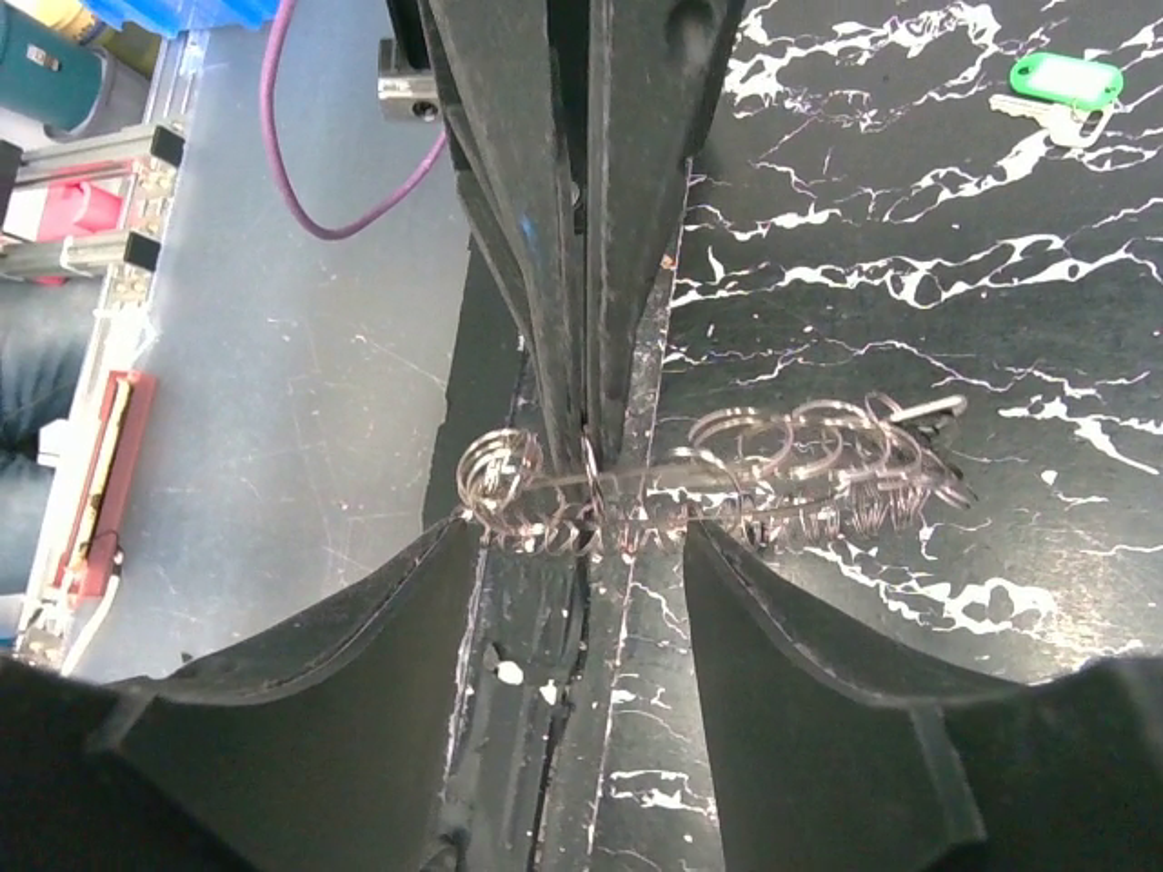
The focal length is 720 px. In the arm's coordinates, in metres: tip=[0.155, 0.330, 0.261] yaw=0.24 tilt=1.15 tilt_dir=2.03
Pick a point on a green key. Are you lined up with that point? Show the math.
Green key: pixel (1087, 86)
Spot straight below the gripper: (790, 580)
Gap right in the image ≈ 0.157 m
Gap up in the image ≈ 0.229 m
Image right, in the arm's axes = (cos(yaw), sin(yaw)) = (cos(0.24), sin(0.24)) = (0.971, 0.238)
Image up, in the arm's axes = (-sin(yaw), cos(yaw)) = (-0.238, 0.971)
Move = gap right × image right + gap up × image up = 0.157 × (0.971, 0.238) + 0.229 × (-0.238, 0.971) = (0.098, 0.260) m
Goal = tip + move = (0.155, 0.330) + (0.098, 0.260) = (0.253, 0.590) m
Length of the move = √(0.098² + 0.260²) = 0.278 m
Lined up (within 0.02 m)? 0.278 ≥ 0.02, so no
